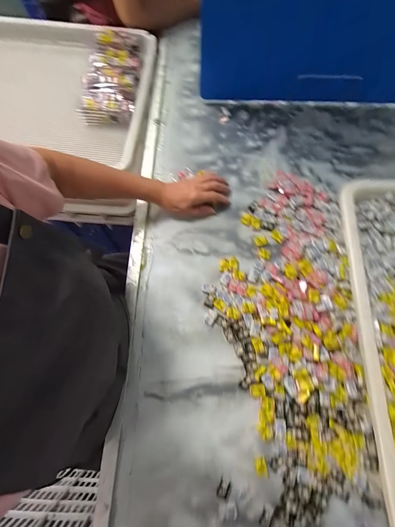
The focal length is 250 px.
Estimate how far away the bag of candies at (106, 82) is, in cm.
66.9
